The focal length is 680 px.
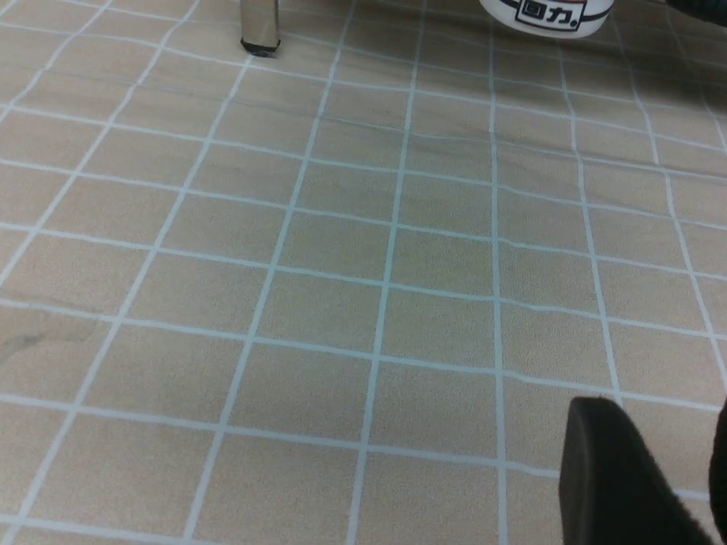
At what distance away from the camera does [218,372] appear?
251 millimetres

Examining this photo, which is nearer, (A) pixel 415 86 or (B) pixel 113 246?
(B) pixel 113 246

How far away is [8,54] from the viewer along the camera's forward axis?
14.92 inches

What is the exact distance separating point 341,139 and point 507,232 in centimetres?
10.2

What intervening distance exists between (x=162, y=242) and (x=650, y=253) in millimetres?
225

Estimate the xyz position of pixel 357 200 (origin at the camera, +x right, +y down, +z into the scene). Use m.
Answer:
(-0.003, -0.035, 0.328)

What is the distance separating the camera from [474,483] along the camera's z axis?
0.23 meters

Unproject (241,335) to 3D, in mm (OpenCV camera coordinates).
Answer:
(-46, 24, 264)

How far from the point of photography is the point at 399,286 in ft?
0.95

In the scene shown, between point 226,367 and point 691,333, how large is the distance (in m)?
0.20

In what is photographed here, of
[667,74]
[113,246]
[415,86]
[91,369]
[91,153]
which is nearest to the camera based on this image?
[91,369]

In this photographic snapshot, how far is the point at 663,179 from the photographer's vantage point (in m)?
0.37

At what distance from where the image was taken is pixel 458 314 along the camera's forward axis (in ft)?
0.93

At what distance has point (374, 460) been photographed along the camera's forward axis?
23.2 cm

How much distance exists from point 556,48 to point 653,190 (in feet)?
0.49

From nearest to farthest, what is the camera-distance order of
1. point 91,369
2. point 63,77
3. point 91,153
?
point 91,369 < point 91,153 < point 63,77

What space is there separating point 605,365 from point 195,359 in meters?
0.16

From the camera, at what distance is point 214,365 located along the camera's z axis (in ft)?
0.83

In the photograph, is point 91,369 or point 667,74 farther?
point 667,74

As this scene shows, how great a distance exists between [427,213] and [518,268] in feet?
0.17

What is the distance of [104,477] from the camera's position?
8.61 inches

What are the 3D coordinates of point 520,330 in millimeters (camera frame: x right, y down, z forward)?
(65, 24, 280)

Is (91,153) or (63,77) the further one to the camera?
(63,77)
